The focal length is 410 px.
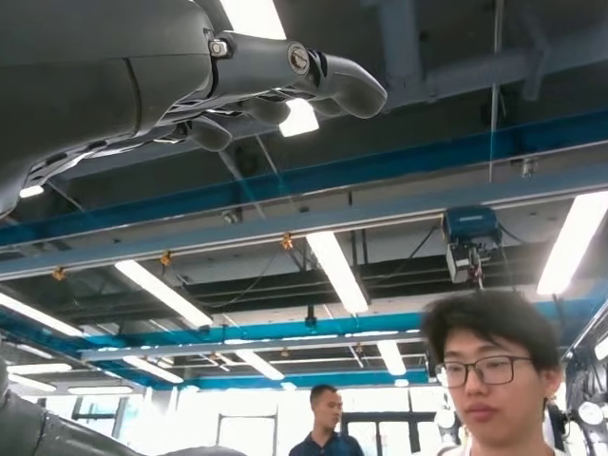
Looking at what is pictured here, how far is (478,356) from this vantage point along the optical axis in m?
0.67

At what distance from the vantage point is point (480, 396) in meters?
0.65

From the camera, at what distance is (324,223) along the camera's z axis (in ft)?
8.77

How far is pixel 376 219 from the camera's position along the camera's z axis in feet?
8.57

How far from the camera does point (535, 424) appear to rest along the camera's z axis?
651mm
